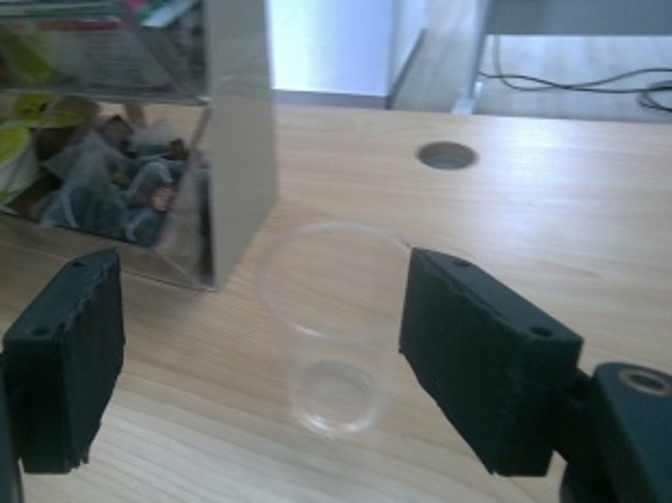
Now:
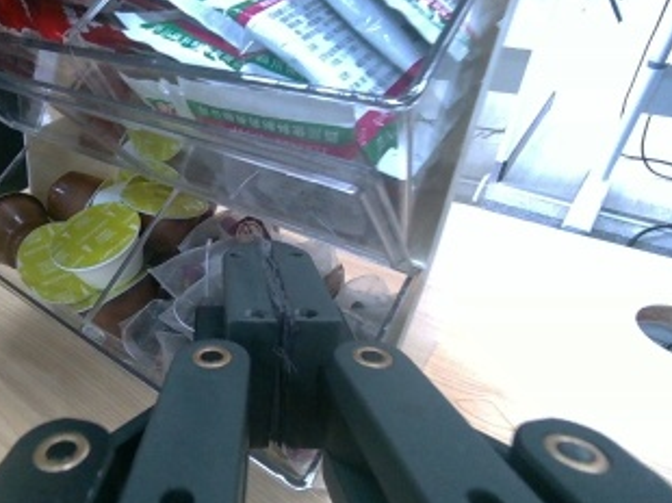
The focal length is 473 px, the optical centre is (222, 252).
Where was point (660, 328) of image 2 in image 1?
[435, 159]
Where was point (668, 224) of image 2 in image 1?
hidden
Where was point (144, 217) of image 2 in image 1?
[33, 130]
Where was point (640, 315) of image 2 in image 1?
[421, 151]
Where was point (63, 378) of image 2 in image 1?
out of view
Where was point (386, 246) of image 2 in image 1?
[179, 87]
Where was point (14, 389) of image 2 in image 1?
out of view
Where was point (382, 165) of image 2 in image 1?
[148, 24]
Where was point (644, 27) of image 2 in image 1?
out of view
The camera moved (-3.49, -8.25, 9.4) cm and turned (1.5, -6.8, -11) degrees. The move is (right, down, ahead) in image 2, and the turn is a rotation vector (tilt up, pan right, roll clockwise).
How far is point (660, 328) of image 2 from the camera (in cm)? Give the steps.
In image 1: (435, 159)
Lens distortion: small
Without the rotation = (435, 159) rotated by (-1.5, 6.8, 11) degrees = (519, 217)
Shift in x = 519 - 660 = -141 px
Pixels from centre = 519 - 222 = 297 px
Depth = (focal length * move right - pixels from centre * move ahead) / shift = (473 * (-3.49) - 297 * 9.4) / (-141) = (-1650.77 - 2791.8) / (-141) = -4442.57 / (-141) = 31.5 cm
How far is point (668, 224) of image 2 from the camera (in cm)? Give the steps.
In image 1: hidden, so can't triangulate
Depth ≈ 138.7 cm
